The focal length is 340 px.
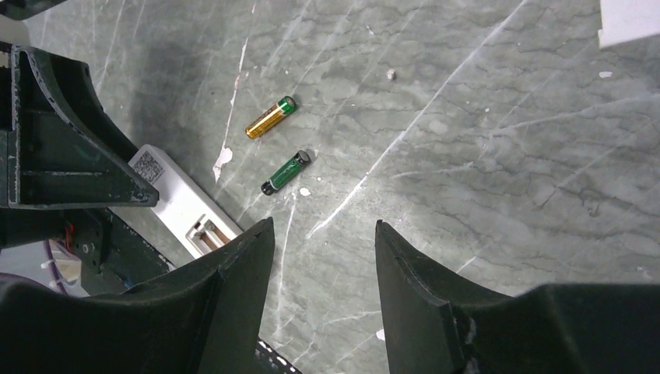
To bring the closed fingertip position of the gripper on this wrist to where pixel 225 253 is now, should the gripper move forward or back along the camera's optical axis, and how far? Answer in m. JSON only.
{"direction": "back", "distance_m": 0.047}

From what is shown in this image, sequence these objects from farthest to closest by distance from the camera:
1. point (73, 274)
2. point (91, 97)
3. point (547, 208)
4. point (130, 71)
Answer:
point (73, 274), point (130, 71), point (91, 97), point (547, 208)

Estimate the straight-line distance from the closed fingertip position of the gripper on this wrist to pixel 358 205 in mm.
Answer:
67

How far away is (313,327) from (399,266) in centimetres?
17.6

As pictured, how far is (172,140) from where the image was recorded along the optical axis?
300 mm

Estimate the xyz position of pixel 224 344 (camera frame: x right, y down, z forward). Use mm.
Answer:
(-28, 40, 84)

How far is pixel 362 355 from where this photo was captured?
227mm

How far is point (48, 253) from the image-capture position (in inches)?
18.05

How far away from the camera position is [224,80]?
0.849 ft

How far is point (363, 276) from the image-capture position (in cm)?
21.8

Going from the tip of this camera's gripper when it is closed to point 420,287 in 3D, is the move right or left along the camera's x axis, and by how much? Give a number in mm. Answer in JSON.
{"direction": "right", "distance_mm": 25}

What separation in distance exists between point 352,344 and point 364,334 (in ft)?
0.045

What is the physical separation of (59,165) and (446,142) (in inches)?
9.84

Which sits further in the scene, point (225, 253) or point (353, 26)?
point (353, 26)

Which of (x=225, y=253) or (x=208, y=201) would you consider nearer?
(x=225, y=253)

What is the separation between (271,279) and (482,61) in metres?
0.204

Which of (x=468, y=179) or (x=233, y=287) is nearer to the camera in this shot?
(x=233, y=287)

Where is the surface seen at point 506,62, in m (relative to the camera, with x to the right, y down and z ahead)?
(0.083, -0.059, 0.163)

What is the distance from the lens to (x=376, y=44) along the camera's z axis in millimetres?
194

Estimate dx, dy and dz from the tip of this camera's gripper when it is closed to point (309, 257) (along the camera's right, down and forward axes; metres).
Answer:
(-0.013, 0.032, 0.090)

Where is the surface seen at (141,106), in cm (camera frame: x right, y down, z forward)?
(-18.5, -7.5, 31.8)

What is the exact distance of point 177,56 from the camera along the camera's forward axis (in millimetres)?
283

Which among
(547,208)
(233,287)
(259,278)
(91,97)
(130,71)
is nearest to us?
(233,287)

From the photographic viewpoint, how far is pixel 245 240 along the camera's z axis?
0.114 m

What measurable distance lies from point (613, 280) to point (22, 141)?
13.14 inches

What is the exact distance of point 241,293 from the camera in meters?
0.098

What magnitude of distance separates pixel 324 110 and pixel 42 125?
0.183 m
